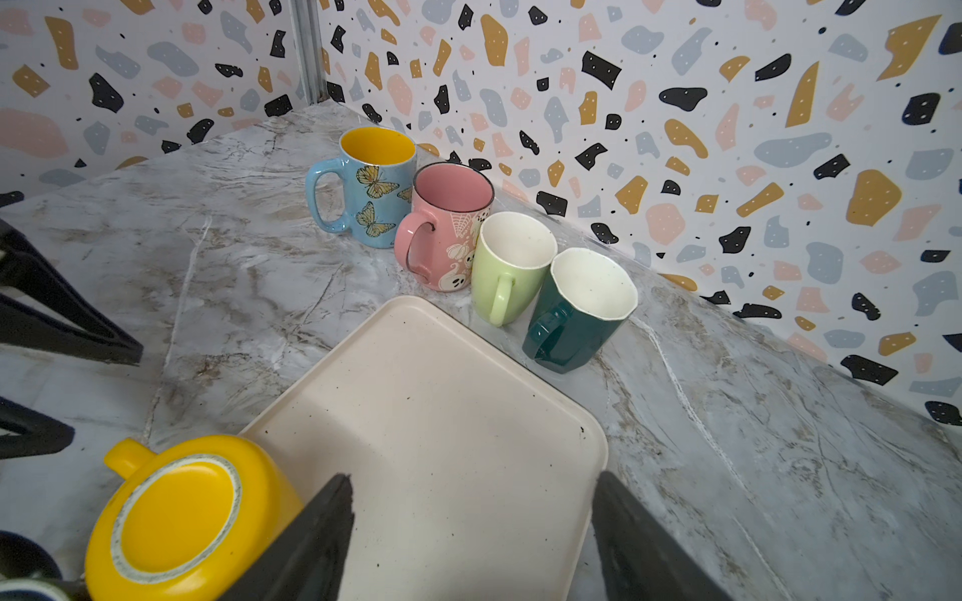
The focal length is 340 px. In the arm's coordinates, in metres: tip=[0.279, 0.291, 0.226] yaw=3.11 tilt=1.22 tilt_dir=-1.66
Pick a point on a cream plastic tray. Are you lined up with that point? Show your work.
Cream plastic tray: at (472, 456)
Going straight down, the gripper lands at: (426, 577)
Error right in the image ≈ 0.034 m
Error up in the image ≈ 0.081 m
Image right, in the arm's axes = (cos(yaw), sin(yaw)) = (cos(3.11), sin(3.11)) = (-1.000, 0.032)
Image up, in the arm's axes = (-sin(yaw), cos(yaw)) = (-0.032, -1.000)
Move = error right × image right + error up × image up = 0.034 × (-1.000, 0.032) + 0.081 × (-0.032, -1.000) = (-0.037, -0.080) m
Goal = tip + move = (0.279, 0.291) + (-0.037, -0.080) = (0.242, 0.211) m
Distance to move = √((-0.037)² + (-0.080)²) = 0.088 m
Lined up (within 0.02 m)? 0.088 ≥ 0.02, so no
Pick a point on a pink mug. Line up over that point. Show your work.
Pink mug: at (436, 243)
Going straight down, the gripper lands at: (426, 577)
Error right in the image ≈ -0.016 m (measured parallel to the ground, though from here the point appears right of the landing spot)
Error up in the image ≈ 0.256 m
Image right, in the arm's axes = (cos(yaw), sin(yaw)) = (cos(3.11), sin(3.11)) = (-1.000, 0.032)
Image up, in the arm's axes = (-sin(yaw), cos(yaw)) = (-0.032, -1.000)
Move = error right × image right + error up × image up = -0.016 × (-1.000, 0.032) + 0.256 × (-0.032, -1.000) = (0.008, -0.257) m
Goal = tip + move = (0.279, 0.291) + (0.008, -0.257) = (0.287, 0.034) m
Distance to move = √(0.008² + (-0.257)²) = 0.257 m
Lined up to begin with (within 0.02 m)? 0.257 ≥ 0.02, so no
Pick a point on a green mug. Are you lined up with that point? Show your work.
Green mug: at (516, 251)
Going straight down, the gripper lands at: (426, 577)
Error right in the image ≈ 0.077 m
Error up in the image ≈ 0.275 m
Image right, in the arm's axes = (cos(yaw), sin(yaw)) = (cos(3.11), sin(3.11)) = (-1.000, 0.032)
Image up, in the arm's axes = (-sin(yaw), cos(yaw)) = (-0.032, -1.000)
Move = error right × image right + error up × image up = 0.077 × (-1.000, 0.032) + 0.275 × (-0.032, -1.000) = (-0.086, -0.273) m
Goal = tip + move = (0.279, 0.291) + (-0.086, -0.273) = (0.193, 0.018) m
Distance to move = √((-0.086)² + (-0.273)²) = 0.286 m
Lined up (within 0.02 m)? 0.286 ≥ 0.02, so no
